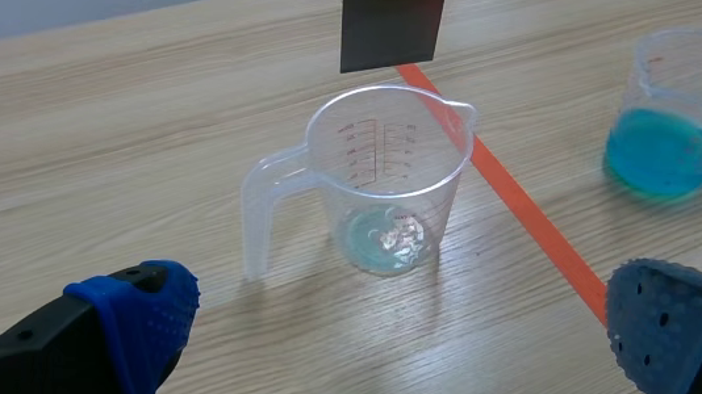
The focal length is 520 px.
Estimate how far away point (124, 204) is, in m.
0.39
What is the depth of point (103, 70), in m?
0.49
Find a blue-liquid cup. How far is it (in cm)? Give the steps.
Pixel: (681, 113)
Opposite edges: (684, 195), (700, 32)
Apparent span = √((700 - 684)² + (195 - 32)²) = 164 px
Real span ≈ 11.4 cm
Distance from the camera = focal length × real span / apparent span = 520 × 11.4 / 164 = 36.1 cm
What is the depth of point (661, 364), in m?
0.09
